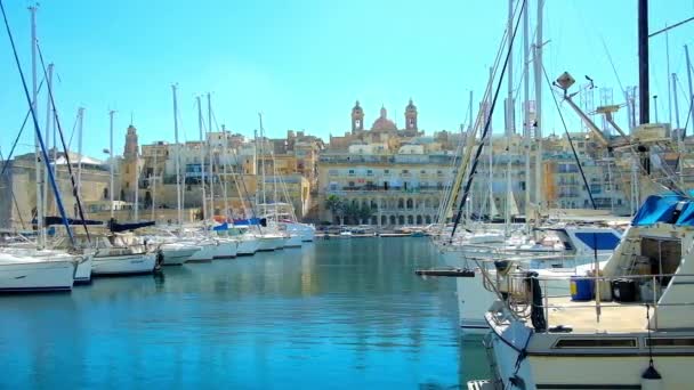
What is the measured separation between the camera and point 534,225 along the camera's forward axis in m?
22.0

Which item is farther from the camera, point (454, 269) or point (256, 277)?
point (256, 277)

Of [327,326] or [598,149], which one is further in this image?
[327,326]

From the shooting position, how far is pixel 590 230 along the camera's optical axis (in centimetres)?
2012

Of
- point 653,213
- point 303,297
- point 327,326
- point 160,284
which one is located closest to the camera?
point 653,213

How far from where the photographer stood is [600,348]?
8.03m

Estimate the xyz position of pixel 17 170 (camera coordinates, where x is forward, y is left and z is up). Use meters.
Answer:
(63.69, 29.26, 2.18)

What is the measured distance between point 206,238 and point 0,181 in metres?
13.9

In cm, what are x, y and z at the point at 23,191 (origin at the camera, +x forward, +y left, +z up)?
(6094, 2751, 34)

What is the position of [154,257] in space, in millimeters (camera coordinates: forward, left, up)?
(37469, 10054, -3252)

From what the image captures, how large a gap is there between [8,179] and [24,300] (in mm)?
25894

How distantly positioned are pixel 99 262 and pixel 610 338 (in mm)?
31557

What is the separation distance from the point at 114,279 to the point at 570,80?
29010mm

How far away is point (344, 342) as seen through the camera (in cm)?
1764

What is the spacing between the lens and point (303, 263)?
47.1 meters

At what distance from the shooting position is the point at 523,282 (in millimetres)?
10047

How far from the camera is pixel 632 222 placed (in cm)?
1062

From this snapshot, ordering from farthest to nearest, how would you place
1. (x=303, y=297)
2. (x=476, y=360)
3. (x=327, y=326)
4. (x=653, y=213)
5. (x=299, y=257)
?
(x=299, y=257) > (x=303, y=297) > (x=327, y=326) > (x=476, y=360) > (x=653, y=213)

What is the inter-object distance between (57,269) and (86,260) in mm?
3018

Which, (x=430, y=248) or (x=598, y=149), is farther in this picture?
(x=430, y=248)

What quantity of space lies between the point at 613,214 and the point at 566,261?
2093 millimetres

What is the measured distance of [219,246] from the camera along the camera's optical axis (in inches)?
2016

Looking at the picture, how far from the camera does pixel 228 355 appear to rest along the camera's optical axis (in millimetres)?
16422
